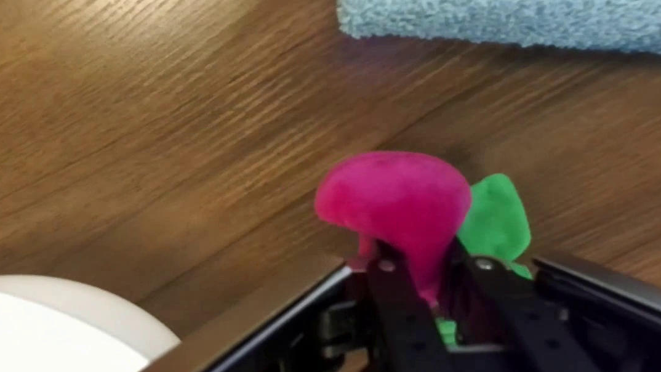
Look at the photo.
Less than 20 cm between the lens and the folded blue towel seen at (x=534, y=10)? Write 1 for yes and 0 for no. 1
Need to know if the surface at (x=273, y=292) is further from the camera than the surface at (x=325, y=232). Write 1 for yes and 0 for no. 0
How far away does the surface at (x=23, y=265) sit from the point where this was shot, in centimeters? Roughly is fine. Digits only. 21
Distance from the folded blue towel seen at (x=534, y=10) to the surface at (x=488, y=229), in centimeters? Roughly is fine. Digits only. 8
